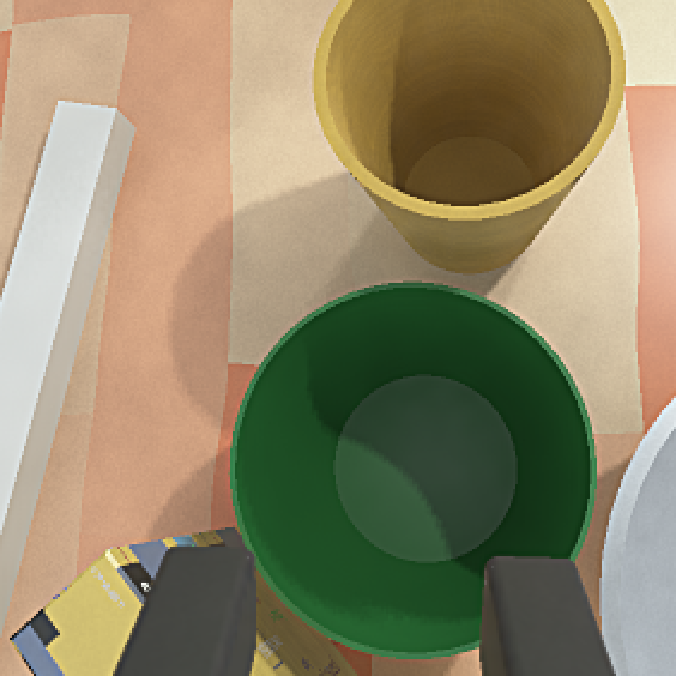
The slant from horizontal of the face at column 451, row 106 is 84 degrees.
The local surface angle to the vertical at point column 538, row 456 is 20 degrees.
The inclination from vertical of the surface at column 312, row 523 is 17 degrees.
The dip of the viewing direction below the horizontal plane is 77 degrees.
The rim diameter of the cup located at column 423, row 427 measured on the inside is 3 in.
